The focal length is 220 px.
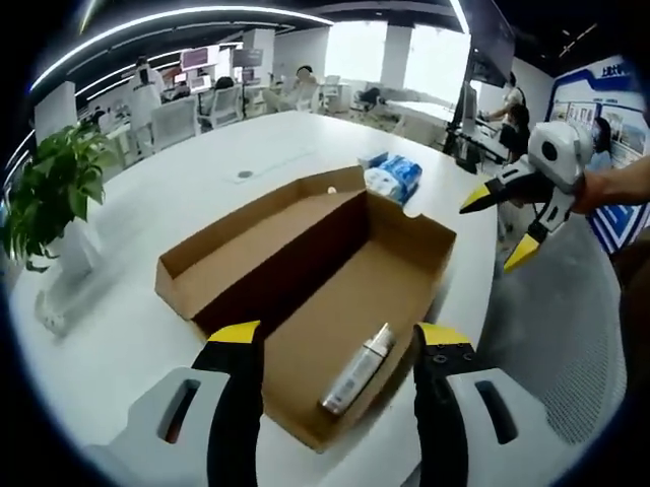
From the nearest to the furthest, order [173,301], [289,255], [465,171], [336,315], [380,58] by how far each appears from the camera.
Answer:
[173,301]
[289,255]
[336,315]
[465,171]
[380,58]

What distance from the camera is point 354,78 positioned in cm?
408.5

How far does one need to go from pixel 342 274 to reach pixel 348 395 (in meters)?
0.17

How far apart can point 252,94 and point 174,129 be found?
2592 millimetres

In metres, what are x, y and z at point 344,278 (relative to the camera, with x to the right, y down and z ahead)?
(0.015, 0.060, 0.302)

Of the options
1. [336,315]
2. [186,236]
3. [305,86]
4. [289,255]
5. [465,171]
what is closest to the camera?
[289,255]

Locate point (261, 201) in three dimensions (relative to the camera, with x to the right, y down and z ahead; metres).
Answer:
(-0.126, -0.060, 0.359)

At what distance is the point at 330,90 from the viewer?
3.82 meters

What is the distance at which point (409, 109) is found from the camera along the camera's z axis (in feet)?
6.51

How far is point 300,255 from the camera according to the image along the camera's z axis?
0.819 feet

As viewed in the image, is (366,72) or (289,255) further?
(366,72)

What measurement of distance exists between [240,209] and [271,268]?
164 millimetres

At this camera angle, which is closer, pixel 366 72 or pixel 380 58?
pixel 380 58

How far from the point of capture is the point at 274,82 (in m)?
2.85

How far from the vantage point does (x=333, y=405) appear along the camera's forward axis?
0.16m

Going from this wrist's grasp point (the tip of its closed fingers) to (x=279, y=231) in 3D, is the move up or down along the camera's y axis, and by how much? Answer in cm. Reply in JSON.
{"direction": "up", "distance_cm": 5.6}

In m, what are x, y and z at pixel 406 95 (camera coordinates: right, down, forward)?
(1.553, -2.989, 3.714)

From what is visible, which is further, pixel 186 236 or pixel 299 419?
pixel 186 236

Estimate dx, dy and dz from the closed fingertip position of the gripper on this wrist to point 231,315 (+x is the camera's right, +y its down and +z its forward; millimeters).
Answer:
(-100, 28, 63)

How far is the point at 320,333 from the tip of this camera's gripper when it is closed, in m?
0.13

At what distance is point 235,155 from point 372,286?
22.66 inches

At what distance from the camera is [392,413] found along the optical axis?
17.1 centimetres

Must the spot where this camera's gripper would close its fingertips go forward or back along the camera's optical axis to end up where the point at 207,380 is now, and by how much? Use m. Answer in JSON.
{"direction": "back", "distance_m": 0.071}

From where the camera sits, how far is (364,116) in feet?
13.09

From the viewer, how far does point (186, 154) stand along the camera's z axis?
619mm

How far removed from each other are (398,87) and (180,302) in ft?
16.77

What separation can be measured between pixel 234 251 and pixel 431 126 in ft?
8.42
